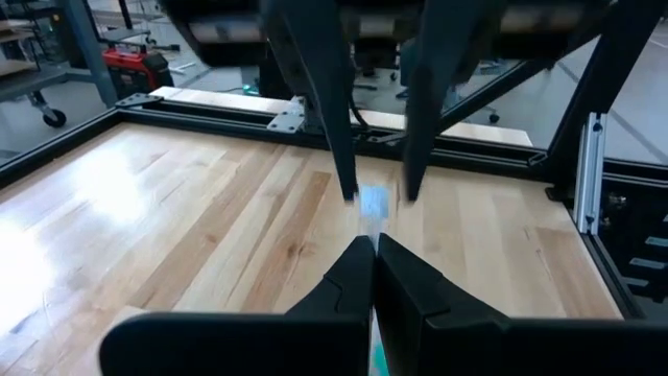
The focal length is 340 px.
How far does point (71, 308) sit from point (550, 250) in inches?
19.55

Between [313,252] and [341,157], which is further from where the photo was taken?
[313,252]

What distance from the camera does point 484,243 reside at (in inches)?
15.47

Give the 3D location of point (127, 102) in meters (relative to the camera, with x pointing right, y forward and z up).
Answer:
(-0.396, 0.637, 0.167)

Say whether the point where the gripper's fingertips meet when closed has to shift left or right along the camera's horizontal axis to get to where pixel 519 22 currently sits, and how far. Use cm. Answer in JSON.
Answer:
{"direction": "right", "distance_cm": 6.6}

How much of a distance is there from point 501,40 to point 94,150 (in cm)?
59.9

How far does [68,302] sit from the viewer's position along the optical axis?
30.8cm

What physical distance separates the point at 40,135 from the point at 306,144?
257.6 centimetres

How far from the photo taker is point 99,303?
1.013 feet

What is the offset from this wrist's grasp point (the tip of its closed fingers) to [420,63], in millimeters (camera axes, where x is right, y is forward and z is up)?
(22, 20, 68)

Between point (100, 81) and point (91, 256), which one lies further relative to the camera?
point (100, 81)

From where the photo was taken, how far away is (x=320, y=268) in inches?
13.89

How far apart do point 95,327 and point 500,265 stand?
396mm

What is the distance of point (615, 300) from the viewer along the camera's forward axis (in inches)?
13.08

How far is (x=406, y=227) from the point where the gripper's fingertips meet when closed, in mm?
312

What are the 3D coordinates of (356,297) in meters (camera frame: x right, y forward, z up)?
(0.004, 0.065, -0.021)

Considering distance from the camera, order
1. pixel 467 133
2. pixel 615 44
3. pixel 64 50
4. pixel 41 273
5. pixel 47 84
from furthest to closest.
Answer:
pixel 64 50 → pixel 47 84 → pixel 467 133 → pixel 615 44 → pixel 41 273

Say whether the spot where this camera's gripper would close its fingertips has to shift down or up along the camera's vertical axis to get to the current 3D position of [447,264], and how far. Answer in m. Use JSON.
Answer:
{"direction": "down", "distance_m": 0.061}

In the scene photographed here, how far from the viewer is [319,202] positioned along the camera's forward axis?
0.445m

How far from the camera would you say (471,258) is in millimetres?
373

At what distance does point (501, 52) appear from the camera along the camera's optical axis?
15.3cm

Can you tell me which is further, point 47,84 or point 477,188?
point 47,84

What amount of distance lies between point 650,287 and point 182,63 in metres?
3.778

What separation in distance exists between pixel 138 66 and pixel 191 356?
288.5cm

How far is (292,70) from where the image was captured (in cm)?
13.9

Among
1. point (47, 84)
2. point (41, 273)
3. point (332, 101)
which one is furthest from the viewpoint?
point (47, 84)

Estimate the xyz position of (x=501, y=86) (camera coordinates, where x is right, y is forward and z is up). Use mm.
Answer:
(215, 437, 136)
